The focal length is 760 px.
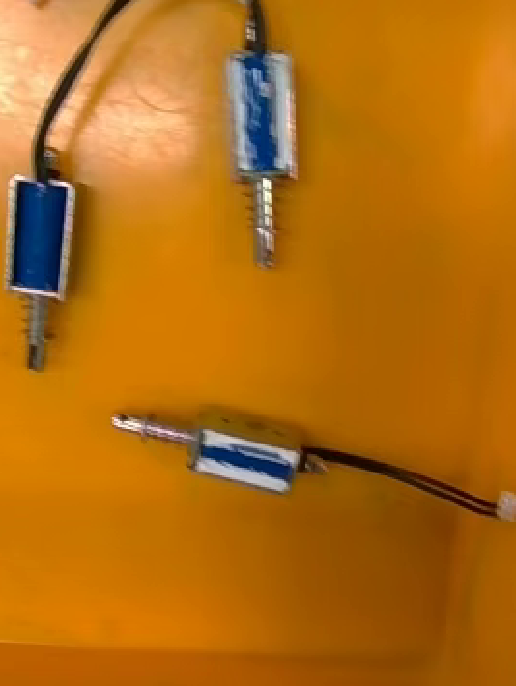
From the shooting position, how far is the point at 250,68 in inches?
7.42

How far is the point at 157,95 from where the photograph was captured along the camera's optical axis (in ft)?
0.667

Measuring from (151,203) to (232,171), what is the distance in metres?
0.024

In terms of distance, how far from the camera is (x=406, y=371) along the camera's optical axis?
0.223 meters

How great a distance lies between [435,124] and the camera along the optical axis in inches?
8.15

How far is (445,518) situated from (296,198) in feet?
0.357

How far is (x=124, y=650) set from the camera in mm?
240

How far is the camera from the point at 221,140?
0.677ft

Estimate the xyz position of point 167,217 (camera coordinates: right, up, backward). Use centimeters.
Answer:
(-2.5, 3.4, -21.0)

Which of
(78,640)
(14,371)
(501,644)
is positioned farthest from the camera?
(78,640)

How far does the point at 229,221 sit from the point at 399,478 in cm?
9.0

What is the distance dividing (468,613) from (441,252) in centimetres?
10.8

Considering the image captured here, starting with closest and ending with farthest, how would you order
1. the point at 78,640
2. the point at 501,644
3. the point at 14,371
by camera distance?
the point at 501,644 → the point at 14,371 → the point at 78,640

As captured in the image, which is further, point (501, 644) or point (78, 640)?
point (78, 640)

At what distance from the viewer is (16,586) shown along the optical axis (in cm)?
23.5

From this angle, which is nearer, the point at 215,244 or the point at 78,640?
the point at 215,244

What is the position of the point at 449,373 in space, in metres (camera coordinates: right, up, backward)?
(0.056, -0.009, -0.223)

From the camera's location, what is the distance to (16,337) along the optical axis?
0.217 meters

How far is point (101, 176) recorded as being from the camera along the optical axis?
20.8cm

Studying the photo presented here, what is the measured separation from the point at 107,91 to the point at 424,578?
17.3 cm

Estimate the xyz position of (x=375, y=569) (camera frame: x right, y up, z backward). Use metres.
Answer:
(0.038, -0.072, -0.238)

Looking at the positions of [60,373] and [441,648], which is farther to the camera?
[441,648]

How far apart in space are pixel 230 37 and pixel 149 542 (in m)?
0.146
